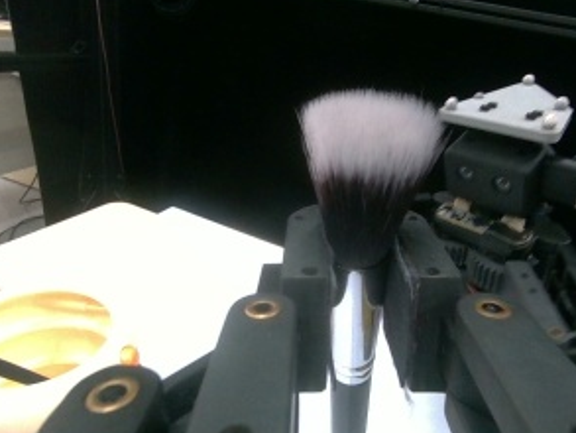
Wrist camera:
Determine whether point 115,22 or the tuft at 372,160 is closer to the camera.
tuft at 372,160
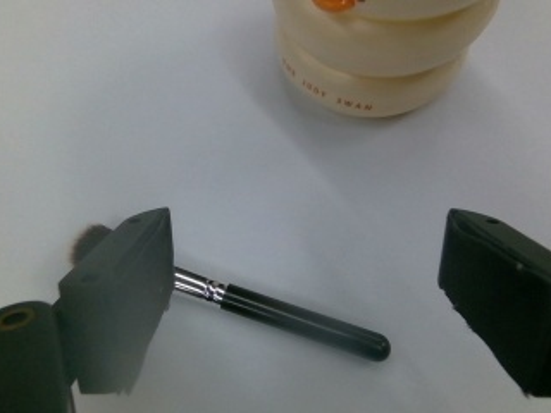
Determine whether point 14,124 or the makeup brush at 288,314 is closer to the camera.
makeup brush at 288,314
